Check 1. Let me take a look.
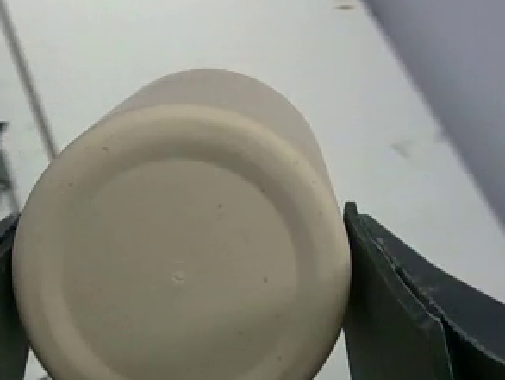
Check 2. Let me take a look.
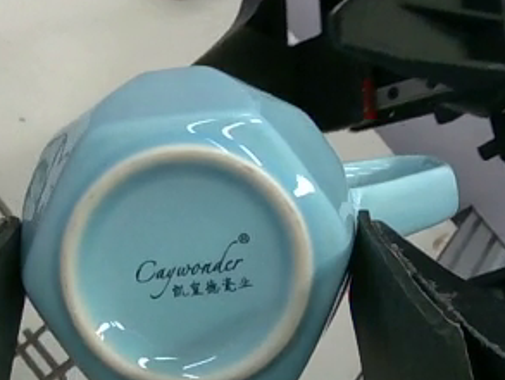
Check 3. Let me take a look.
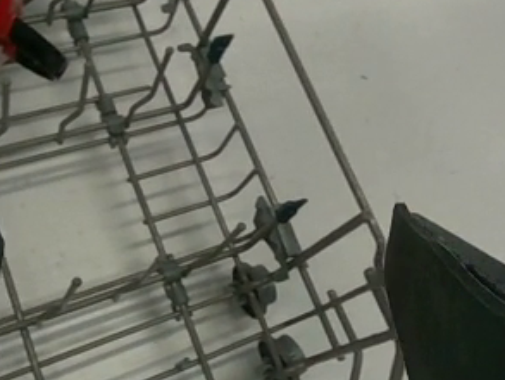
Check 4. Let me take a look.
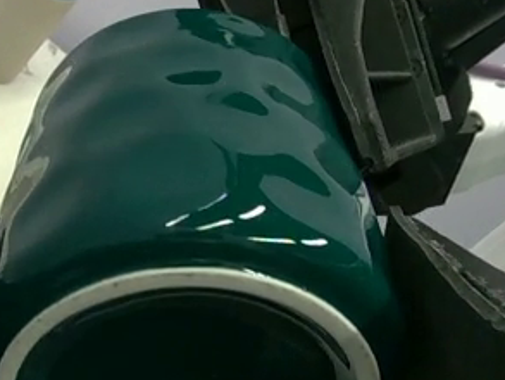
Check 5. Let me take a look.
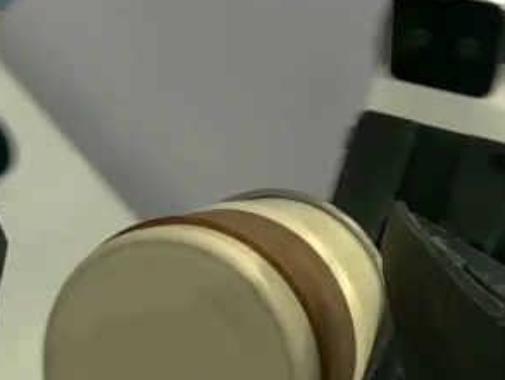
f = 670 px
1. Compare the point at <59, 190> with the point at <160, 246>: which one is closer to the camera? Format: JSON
{"answer": "point at <160, 246>"}
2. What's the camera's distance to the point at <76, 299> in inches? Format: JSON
{"answer_in": 5.6}
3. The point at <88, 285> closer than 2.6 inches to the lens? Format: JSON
{"answer": false}
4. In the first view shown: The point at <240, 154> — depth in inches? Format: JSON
{"answer_in": 4.4}
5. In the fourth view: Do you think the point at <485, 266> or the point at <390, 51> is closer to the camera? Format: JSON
{"answer": "point at <485, 266>"}
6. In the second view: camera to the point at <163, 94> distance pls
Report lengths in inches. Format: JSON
{"answer_in": 5.3}
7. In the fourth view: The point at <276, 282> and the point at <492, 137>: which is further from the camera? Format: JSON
{"answer": "point at <492, 137>"}
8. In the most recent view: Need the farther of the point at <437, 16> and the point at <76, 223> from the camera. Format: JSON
{"answer": "point at <76, 223>"}
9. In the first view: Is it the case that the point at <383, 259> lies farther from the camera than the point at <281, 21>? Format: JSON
{"answer": false}
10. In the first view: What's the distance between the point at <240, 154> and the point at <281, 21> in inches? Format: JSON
{"answer_in": 29.9}
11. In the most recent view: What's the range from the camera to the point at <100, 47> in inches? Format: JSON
{"answer_in": 31.2}
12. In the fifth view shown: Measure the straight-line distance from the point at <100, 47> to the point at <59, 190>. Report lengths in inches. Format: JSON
{"answer_in": 7.3}
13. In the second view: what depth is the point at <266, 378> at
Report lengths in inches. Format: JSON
{"answer_in": 5.3}
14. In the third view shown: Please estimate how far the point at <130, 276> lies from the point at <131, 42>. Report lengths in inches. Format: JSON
{"answer_in": 7.3}
